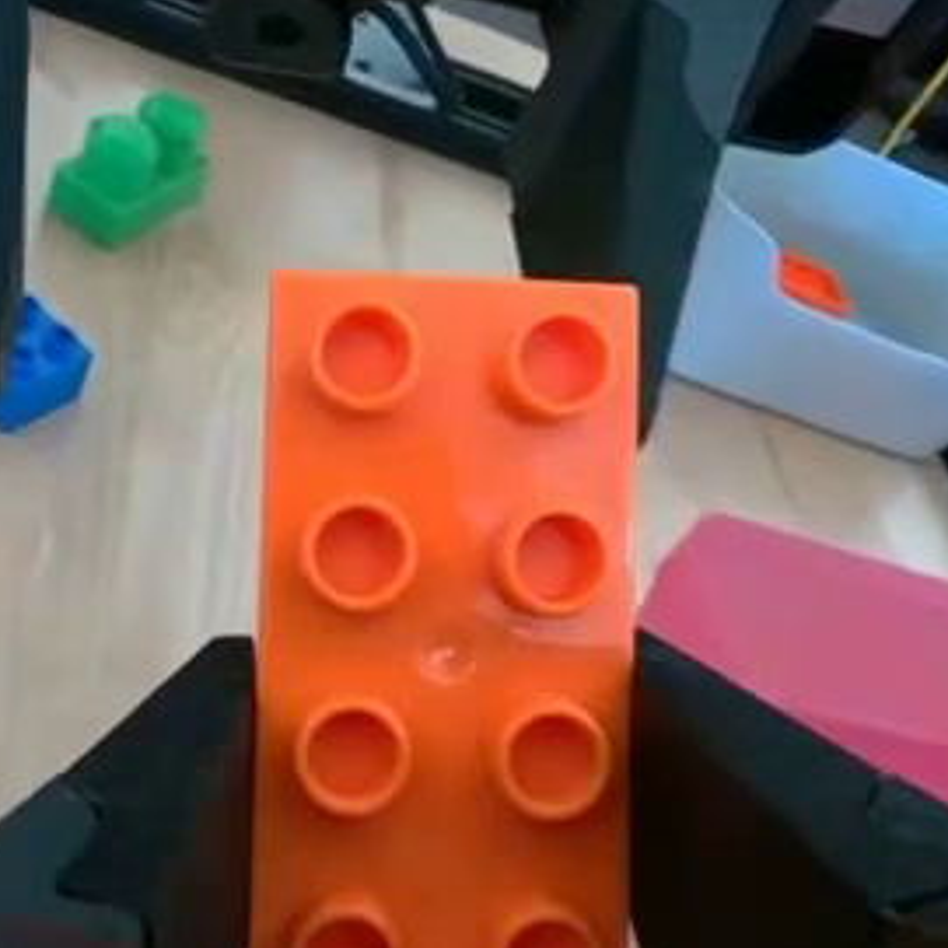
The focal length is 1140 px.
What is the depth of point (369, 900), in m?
0.092
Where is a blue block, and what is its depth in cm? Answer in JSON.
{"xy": [47, 369], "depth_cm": 32.4}
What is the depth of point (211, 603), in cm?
31.6
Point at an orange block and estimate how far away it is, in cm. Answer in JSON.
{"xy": [442, 648], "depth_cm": 9.4}
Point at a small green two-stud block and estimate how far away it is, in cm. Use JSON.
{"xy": [134, 180], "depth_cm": 39.2}
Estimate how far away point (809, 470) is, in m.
0.484
